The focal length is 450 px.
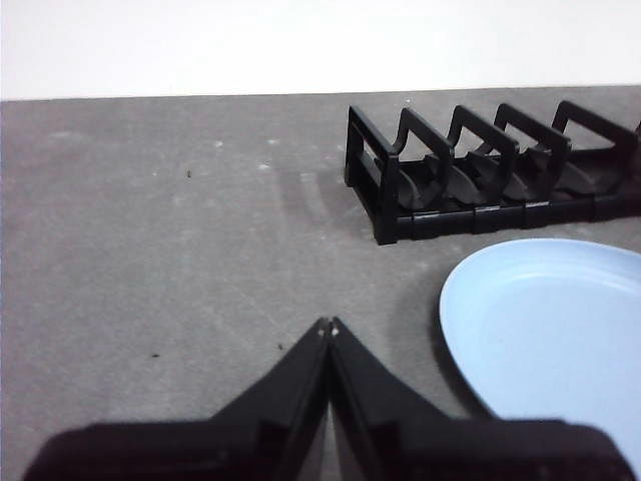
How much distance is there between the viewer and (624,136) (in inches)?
15.47

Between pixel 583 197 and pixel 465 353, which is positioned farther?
pixel 583 197

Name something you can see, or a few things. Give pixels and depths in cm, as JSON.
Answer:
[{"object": "blue plate", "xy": [552, 332], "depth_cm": 28.7}]

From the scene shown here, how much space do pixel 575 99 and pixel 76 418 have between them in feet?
2.535

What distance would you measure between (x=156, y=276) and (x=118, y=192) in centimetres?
14.1

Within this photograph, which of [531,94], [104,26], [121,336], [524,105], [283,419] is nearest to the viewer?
[283,419]

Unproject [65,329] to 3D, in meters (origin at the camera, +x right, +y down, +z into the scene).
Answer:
(-0.159, 0.053, 0.278)

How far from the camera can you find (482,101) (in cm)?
69.4

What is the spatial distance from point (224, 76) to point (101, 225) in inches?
15.27

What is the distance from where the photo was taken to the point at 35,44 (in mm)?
618

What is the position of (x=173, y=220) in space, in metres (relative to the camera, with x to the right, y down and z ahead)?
(-0.131, -0.017, 0.385)

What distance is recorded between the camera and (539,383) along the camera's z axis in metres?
0.254

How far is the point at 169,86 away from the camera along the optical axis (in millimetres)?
676

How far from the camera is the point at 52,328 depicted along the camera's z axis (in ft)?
0.912

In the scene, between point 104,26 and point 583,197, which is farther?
point 104,26

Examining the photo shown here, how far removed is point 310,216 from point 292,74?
0.382 m

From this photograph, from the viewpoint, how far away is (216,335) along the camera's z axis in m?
0.279

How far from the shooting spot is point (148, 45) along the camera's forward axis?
643mm
